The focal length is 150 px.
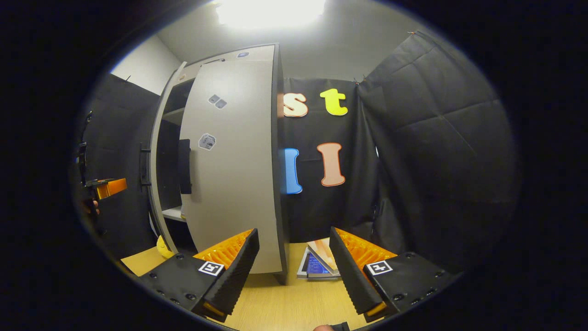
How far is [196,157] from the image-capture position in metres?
0.306

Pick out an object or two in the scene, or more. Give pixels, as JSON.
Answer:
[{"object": "tabletop", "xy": [285, 303]}]

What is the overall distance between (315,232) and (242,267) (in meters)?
0.916

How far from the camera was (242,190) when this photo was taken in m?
0.341

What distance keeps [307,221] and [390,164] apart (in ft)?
2.119

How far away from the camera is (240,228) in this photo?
33.8cm

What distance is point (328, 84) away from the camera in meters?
0.997

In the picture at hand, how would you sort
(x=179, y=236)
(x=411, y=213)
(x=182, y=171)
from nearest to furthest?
(x=182, y=171), (x=179, y=236), (x=411, y=213)

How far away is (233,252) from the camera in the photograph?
0.092 meters

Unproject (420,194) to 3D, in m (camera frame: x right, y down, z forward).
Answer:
(0.567, 0.132, 0.476)

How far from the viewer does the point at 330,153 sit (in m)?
0.933

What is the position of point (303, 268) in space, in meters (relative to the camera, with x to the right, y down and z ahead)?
(0.034, 0.468, 0.478)

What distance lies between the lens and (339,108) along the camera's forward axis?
3.183 feet

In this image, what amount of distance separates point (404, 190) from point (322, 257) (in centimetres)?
54.2

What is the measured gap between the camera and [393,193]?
0.700 meters

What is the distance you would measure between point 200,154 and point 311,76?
1173 millimetres

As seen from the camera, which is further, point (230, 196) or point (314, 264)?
point (314, 264)

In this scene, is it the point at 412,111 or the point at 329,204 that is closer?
the point at 412,111
